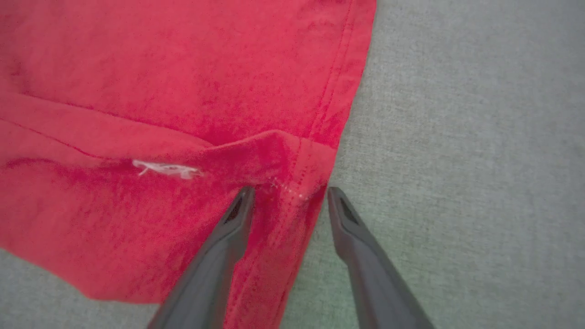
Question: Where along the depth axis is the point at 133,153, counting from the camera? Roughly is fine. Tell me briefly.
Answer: The distance between the lens and the point at 133,153 is 11 cm.

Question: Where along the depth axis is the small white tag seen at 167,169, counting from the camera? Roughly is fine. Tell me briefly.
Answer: The distance between the lens and the small white tag seen at 167,169 is 11 cm.

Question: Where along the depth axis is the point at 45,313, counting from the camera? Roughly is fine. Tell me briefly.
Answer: The distance between the lens and the point at 45,313 is 10 cm.

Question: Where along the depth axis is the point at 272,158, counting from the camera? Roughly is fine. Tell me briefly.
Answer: The distance between the lens and the point at 272,158 is 11 cm.

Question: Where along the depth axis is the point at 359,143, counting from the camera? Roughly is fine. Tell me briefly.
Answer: The distance between the lens and the point at 359,143 is 12 cm.

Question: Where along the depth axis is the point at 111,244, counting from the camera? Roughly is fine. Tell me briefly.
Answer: The distance between the lens and the point at 111,244 is 10 cm.

